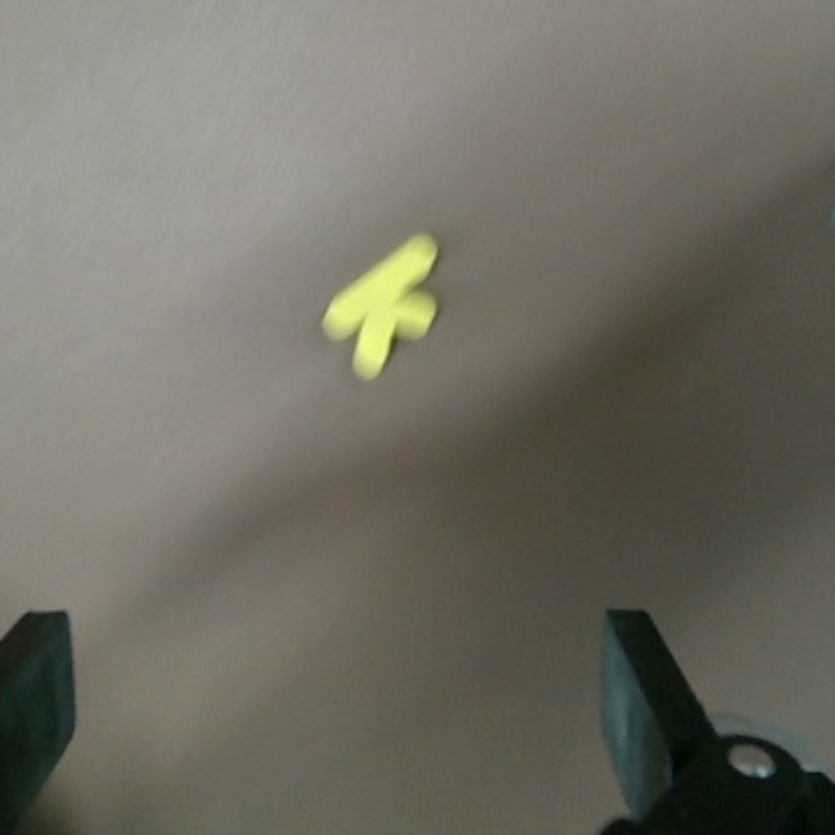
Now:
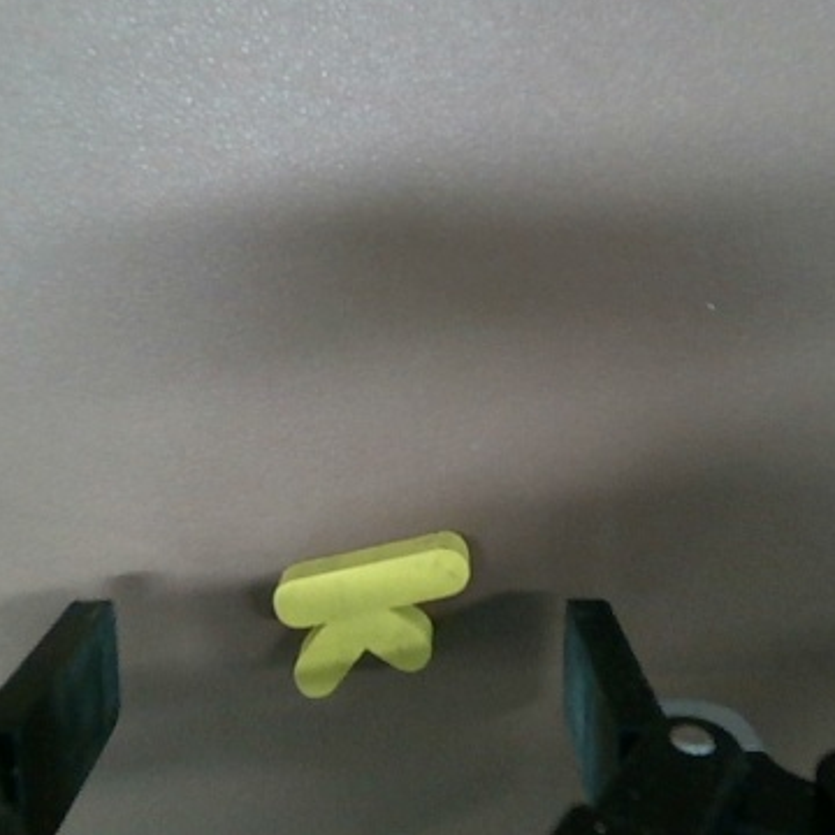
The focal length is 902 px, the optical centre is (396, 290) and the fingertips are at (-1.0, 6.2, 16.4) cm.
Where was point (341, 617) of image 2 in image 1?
[368, 319]
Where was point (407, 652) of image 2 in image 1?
[416, 328]
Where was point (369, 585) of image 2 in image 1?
[381, 290]
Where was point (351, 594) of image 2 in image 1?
[371, 301]
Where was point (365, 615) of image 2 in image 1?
[383, 312]
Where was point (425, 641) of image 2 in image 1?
[426, 309]
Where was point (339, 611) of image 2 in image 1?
[366, 314]
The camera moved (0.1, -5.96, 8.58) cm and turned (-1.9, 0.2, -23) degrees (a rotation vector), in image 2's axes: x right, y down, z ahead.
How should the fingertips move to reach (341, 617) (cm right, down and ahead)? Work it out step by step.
Same point in image 1: (368, 319)
Lens distortion: small
With the camera's turn undone = (368, 319) rotated by (1.9, -0.2, 23) degrees = (362, 276)
Shift in y = 276 − 617 = -341 px
Pixels from centre = 276 − 290 = -14 px
Depth = (focal length × move down − pixels from centre × move ahead) ÷ shift = (902 × (-5.96) − (-14) × 8.58) ÷ (-341) = (-5375.92 − (-120.12)) ÷ (-341) = -5255.8 ÷ (-341) = 15.4 cm
Right of the camera = (x − centre x) × depth ÷ focal length = (341 − 396) × 15.4 ÷ 902 = -0.9 cm
Down from the camera = (y − centre y) × depth ÷ focal length = (617 − 290) × 15.4 ÷ 902 = 5.6 cm
Offset = (right, down, depth) − fingertips = (-0.9, 5.6, 15.4) − (-1.0, 6.2, 16.4) = (0.1, -0.6, -1.0) cm
Would the fingertips close on that exact spot? yes
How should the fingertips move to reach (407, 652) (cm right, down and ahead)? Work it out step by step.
Same point in image 1: (416, 328)
Lens distortion: small
With the camera's turn undone = (416, 328) rotated by (1.9, -0.2, 23) degrees = (402, 303)
Shift in y = 303 − 652 = -349 px
Pixels from centre = 303 − 290 = 13 px
Depth = (focal length × move down − pixels from centre × move ahead) ÷ shift = (902 × (-5.96) − 13 × 8.58) ÷ (-349) = (-5375.92 − 111.54) ÷ (-349) = -5487.46 ÷ (-349) = 15.7 cm
Right of the camera = (x − centre x) × depth ÷ focal length = (407 − 396) × 15.7 ÷ 902 = 0.2 cm
Down from the camera = (y − centre y) × depth ÷ focal length = (652 − 290) × 15.7 ÷ 902 = 6.3 cm
Offset = (right, down, depth) − fingertips = (0.2, 6.3, 15.7) − (-1.0, 6.2, 16.4) = (1.2, 0.1, -0.7) cm
Would the fingertips close on that exact spot? yes
